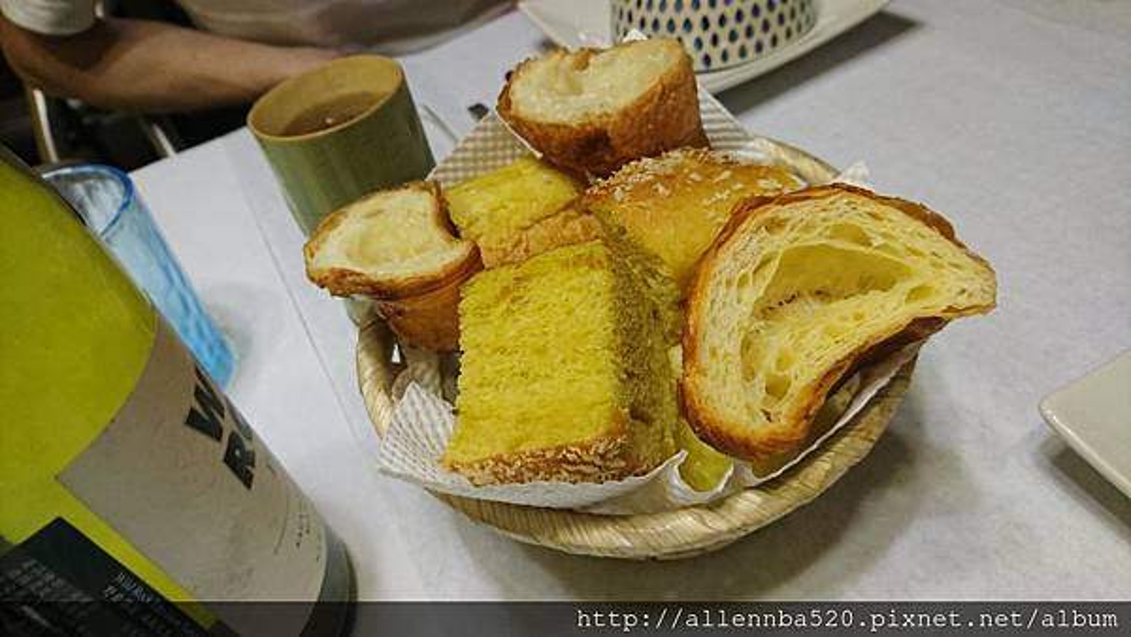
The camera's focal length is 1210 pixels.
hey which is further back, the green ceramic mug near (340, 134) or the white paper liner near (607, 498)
the green ceramic mug
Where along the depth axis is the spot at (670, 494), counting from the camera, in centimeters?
44.5 centimeters
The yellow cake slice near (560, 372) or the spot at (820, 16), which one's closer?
the yellow cake slice near (560, 372)
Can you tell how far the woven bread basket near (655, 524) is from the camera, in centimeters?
43.5 centimeters
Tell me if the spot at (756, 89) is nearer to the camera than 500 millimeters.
no
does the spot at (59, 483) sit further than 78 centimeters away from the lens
no
